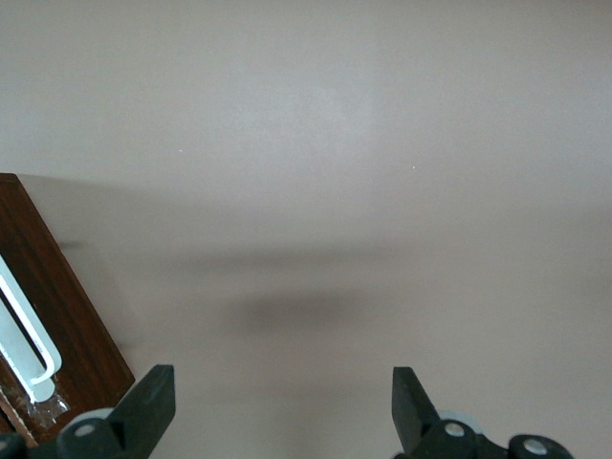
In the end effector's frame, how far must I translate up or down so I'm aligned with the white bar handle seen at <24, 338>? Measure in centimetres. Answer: down by 9.9 cm
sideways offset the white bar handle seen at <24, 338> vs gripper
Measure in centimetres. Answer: left by 29.5 cm
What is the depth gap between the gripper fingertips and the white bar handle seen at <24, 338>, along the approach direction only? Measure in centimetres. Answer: 22.6 cm
